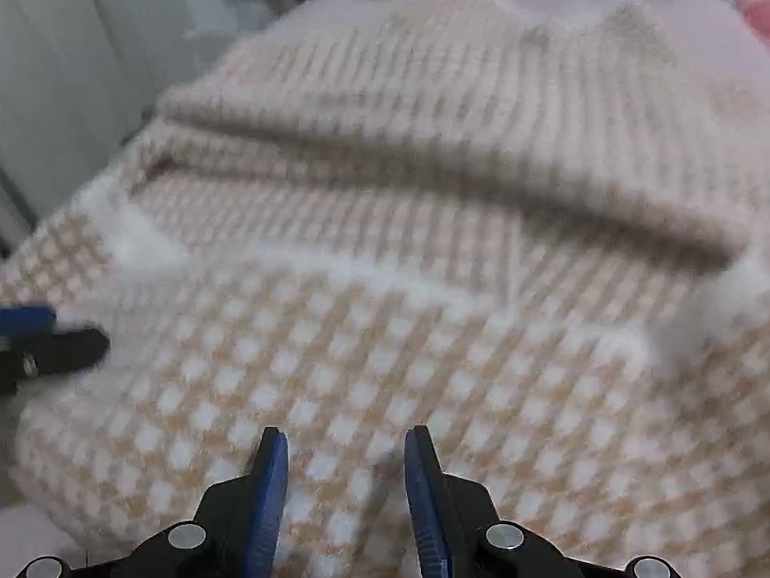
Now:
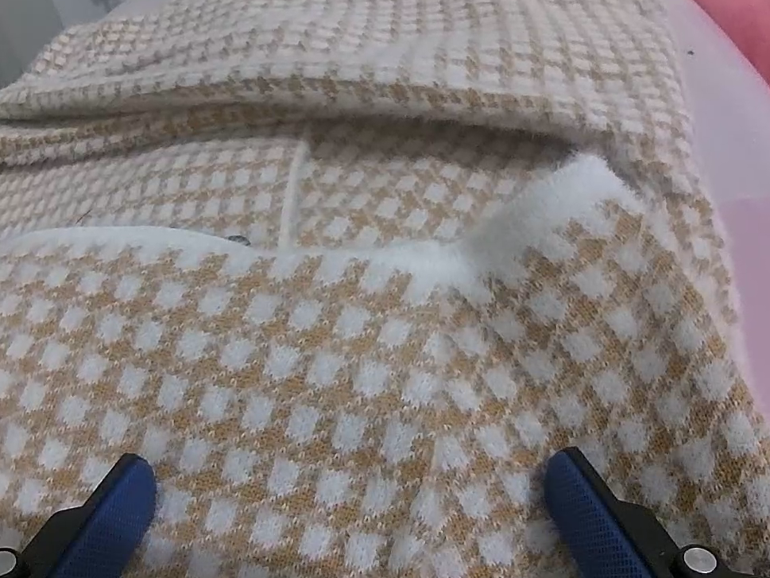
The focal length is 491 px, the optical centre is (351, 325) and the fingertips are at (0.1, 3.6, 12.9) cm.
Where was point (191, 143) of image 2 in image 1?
[408, 194]
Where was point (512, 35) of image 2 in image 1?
[689, 147]
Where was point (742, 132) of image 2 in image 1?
out of view
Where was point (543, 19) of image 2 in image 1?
[711, 132]
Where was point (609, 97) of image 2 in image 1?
[766, 221]
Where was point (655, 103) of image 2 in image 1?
out of view
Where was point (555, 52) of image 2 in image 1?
[723, 169]
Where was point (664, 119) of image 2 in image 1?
out of view
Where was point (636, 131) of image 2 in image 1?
out of view
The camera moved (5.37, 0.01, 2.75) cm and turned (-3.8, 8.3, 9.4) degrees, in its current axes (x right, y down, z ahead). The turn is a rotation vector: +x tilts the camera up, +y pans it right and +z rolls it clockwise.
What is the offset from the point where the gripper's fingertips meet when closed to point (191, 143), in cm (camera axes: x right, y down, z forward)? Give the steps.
Match in image 1: (408, 194)
Lens distortion: too large to triangulate
Depth ≈ 19.8 cm
Right of the camera ≈ -7.1 cm
Down from the camera ≈ -8.0 cm
Offset = (right, down, depth) - fingertips = (-7.1, -8.0, 19.8) - (0.1, 3.6, 12.9) = (-7.2, -11.6, 6.9) cm
Between the fingers? no
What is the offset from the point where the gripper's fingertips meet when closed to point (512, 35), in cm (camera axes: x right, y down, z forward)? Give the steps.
Match in image 1: (689, 147)
Lens distortion: too large to triangulate
Depth ≈ 18.3 cm
Right of the camera ≈ 7.2 cm
Down from the camera ≈ -13.0 cm
Offset = (right, down, depth) - fingertips = (7.2, -13.0, 18.3) - (0.1, 3.6, 12.9) = (7.1, -16.6, 5.4) cm
Between the fingers? no
